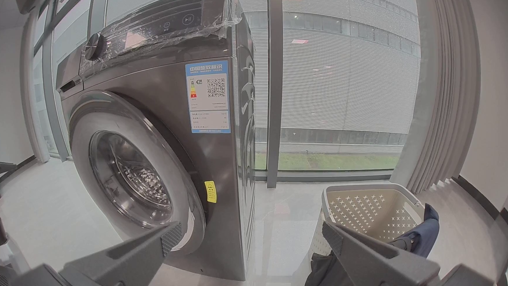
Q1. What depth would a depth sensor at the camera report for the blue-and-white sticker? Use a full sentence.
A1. Seen from the camera, the blue-and-white sticker lies at a depth of 20.4 cm.

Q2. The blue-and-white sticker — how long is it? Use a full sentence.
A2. The overall length of the blue-and-white sticker works out to 10.6 cm.

